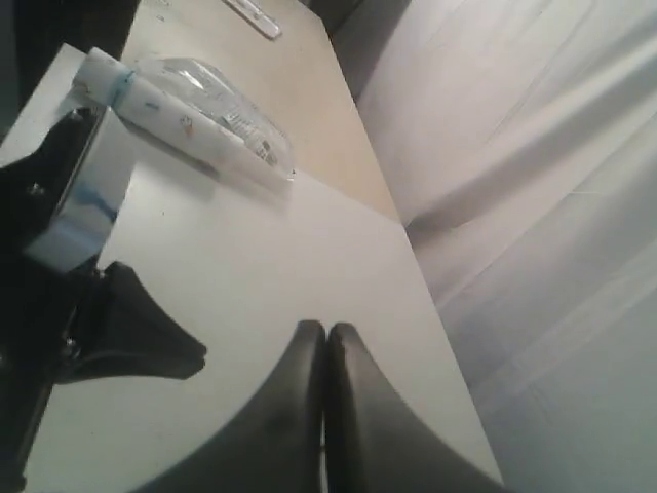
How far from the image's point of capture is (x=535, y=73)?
3.647 feet

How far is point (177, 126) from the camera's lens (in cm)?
71.6

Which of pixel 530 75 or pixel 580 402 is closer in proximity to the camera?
pixel 580 402

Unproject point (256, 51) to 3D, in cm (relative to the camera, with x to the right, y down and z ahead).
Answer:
(-18.9, -46.0, 134.6)

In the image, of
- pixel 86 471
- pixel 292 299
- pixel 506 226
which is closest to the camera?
pixel 86 471

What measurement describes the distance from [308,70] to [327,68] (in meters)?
0.178

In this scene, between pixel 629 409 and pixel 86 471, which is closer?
pixel 86 471

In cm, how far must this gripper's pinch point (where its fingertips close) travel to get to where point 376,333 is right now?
67.2

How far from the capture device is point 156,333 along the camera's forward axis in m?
0.263

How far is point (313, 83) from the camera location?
1.460 m

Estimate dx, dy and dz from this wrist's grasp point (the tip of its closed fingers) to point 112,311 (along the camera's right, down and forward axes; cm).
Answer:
(-10.2, 0.9, 12.3)

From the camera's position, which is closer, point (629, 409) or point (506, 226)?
point (629, 409)

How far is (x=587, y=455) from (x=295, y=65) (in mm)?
1192

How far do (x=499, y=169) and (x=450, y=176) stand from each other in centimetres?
14.8

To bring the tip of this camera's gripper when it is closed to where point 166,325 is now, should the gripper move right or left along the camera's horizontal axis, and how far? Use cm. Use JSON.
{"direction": "left", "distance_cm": 8.5}

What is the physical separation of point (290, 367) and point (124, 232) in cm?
56.5

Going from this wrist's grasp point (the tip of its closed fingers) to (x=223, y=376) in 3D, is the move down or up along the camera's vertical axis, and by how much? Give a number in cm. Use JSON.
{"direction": "down", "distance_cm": 13.0}

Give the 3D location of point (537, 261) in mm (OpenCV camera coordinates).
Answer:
(384, 66, 931)

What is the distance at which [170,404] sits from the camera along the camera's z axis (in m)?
0.485

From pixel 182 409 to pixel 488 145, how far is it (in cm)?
90.7

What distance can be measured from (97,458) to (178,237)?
300 mm

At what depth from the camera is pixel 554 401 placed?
0.794 metres

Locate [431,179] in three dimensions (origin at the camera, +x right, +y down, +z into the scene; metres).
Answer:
(0.262, -0.116, 1.271)

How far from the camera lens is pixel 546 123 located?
1014 millimetres

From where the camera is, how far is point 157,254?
2.016 feet

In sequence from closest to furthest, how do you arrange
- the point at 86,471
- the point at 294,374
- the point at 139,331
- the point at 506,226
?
1. the point at 294,374
2. the point at 139,331
3. the point at 86,471
4. the point at 506,226

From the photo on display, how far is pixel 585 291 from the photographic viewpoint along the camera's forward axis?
836mm
